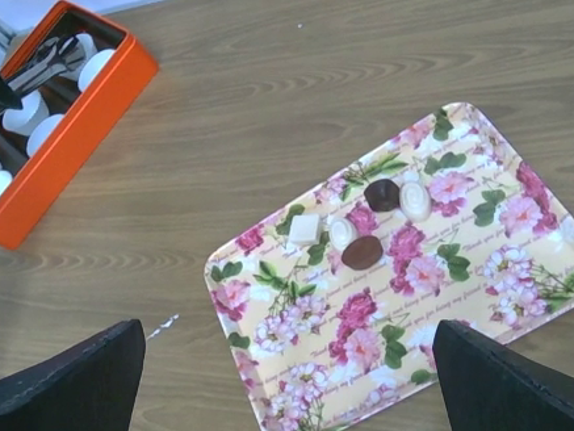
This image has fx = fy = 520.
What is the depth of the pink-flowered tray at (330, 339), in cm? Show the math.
Real size ~ 29.6 cm
Opposite edges: (236, 358), (545, 187)
Apparent size = sqrt((545 - 236)**2 + (358 - 187)**2) = 353 px
Distance from the camera = focal length * real size / apparent size = 520 * 29.6 / 353 = 43.6 cm
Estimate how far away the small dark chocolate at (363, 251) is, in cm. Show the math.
Real size ~ 3.4 cm
Opposite edges: (349, 266), (377, 238)
Apparent size = sqrt((377 - 349)**2 + (266 - 238)**2) = 40 px
Distance from the camera = focal length * real size / apparent size = 520 * 3.4 / 40 = 44.2 cm
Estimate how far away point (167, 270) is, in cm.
55.3
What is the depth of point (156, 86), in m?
0.67
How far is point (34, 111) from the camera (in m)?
0.70
